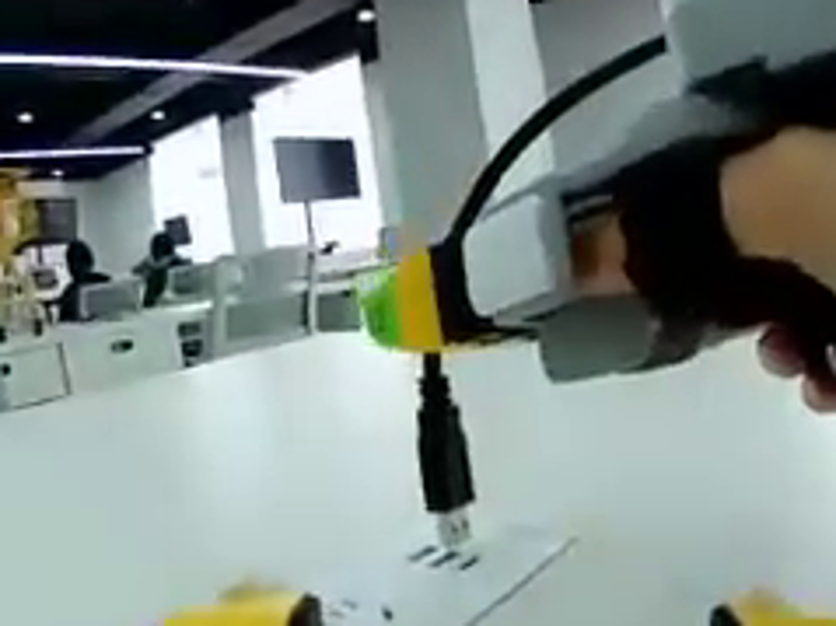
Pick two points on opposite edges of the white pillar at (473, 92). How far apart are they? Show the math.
True span ≈ 96.0 cm
Opposite edges: (386, 101), (542, 85)
Apparent span = √((542 - 386)² + (101 - 85)²) = 157 px
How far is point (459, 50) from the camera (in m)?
4.110
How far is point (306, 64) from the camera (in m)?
5.828
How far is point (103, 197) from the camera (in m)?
5.794
